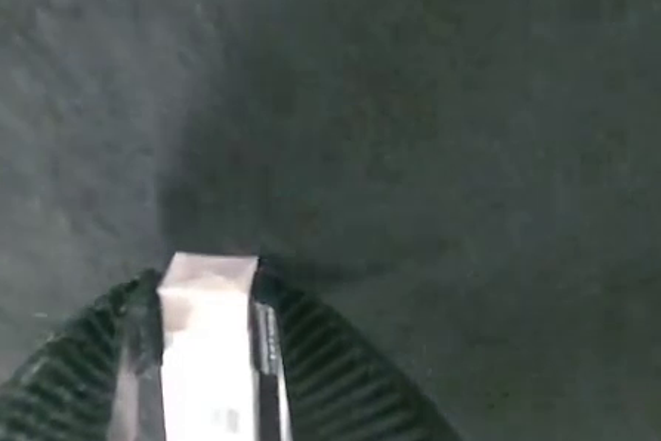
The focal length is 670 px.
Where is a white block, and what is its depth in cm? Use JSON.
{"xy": [207, 419], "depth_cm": 12.7}
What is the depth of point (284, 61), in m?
0.104
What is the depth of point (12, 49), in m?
0.106
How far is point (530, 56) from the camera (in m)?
0.101
